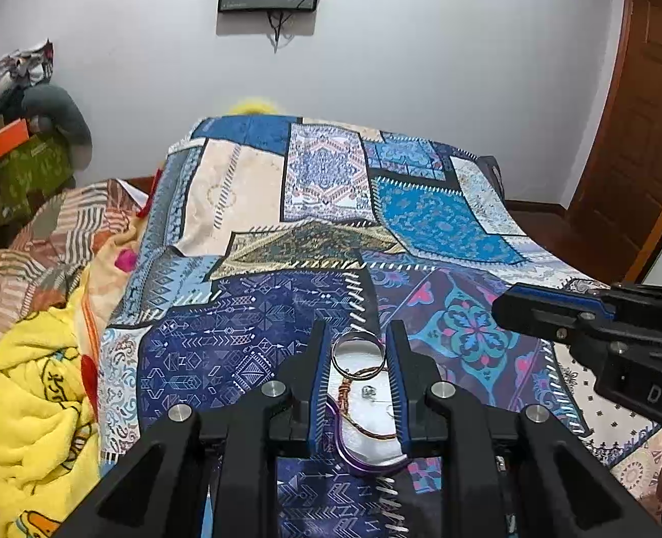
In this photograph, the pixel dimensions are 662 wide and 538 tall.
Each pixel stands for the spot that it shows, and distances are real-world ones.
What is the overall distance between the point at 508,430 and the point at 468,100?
164.7cm

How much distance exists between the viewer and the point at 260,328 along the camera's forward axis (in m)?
0.243

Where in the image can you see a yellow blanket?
(30, 412)

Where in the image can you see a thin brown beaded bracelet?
(371, 434)

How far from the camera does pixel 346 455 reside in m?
0.167

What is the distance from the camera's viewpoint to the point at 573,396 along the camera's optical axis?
231mm

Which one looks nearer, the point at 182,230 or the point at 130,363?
the point at 130,363

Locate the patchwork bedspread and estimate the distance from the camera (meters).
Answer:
(425, 220), 0.565 meters

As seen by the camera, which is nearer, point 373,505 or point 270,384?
point 270,384

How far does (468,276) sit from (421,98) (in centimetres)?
127.1

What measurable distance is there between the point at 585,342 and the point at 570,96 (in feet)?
6.902

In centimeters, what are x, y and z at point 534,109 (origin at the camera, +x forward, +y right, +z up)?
(133.0, 115.5, 91.3)

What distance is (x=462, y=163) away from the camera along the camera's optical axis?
713 millimetres

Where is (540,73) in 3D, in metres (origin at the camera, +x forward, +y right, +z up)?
(1.178, 1.147, 1.089)

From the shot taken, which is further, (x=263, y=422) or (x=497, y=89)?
(x=497, y=89)

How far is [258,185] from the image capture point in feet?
1.792

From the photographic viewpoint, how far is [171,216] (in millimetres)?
432

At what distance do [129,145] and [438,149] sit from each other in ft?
4.479

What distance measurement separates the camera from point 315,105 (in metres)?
1.248

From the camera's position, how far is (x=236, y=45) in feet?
3.315

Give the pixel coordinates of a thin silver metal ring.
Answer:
(358, 350)
